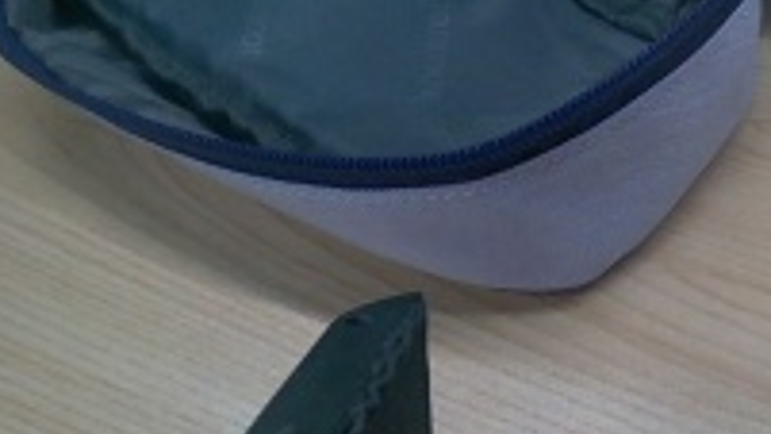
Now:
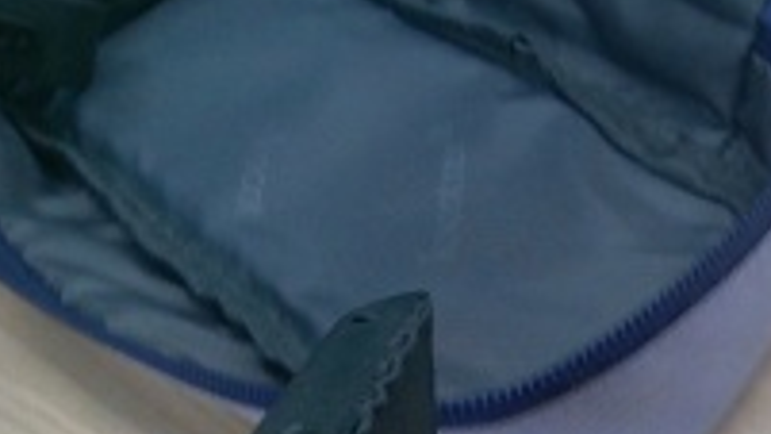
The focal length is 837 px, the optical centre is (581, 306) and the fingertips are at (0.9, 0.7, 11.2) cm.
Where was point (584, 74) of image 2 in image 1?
out of view
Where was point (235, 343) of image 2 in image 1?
[241, 142]
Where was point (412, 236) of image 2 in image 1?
[401, 77]
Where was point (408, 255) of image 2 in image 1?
[398, 92]
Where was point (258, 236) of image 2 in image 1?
[261, 70]
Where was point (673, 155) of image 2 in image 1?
[633, 12]
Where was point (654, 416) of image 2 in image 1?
[610, 192]
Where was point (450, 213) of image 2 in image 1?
[436, 61]
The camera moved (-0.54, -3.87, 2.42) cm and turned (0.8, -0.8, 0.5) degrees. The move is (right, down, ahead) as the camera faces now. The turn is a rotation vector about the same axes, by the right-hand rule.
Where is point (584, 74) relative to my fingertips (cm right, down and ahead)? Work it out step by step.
In image 1: out of view, so can't triangulate
Depth by eye ≈ 21.0 cm
Right of the camera = (x - centre x) · depth / focal length = (584 - 581) · 21.0 / 837 = 0.1 cm
Down from the camera = (y - centre y) · depth / focal length = (74 - 306) · 21.0 / 837 = -5.8 cm
Offset = (right, down, depth) - fingertips = (0.1, -5.8, 21.0) - (0.9, 0.7, 11.2) = (-0.8, -6.5, 9.8) cm
Between the fingers? no
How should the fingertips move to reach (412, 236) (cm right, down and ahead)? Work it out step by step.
In image 1: (401, 77)
Lens distortion: small
Without the rotation = (401, 77) rotated by (-0.8, 0.8, -0.5) degrees = (412, 92)
Disparity in y = 92 - 236 = -144 px
Pixels from centre = 92 - 306 = -214 px
Depth = (focal length · move down - pixels from centre · move ahead) / disparity = (837 · (-3.87) - (-214) · 2.42) / (-144) = (-3239.19 - (-517.88)) / (-144) = -2721.31 / (-144) = 18.9 cm
Right of the camera = (x - centre x) · depth / focal length = (412 - 581) · 18.9 / 837 = -3.8 cm
Down from the camera = (y - centre y) · depth / focal length = (236 - 306) · 18.9 / 837 = -1.6 cm
Offset = (right, down, depth) - fingertips = (-3.8, -1.6, 18.9) - (0.9, 0.7, 11.2) = (-4.7, -2.3, 7.7) cm
Between the fingers? no
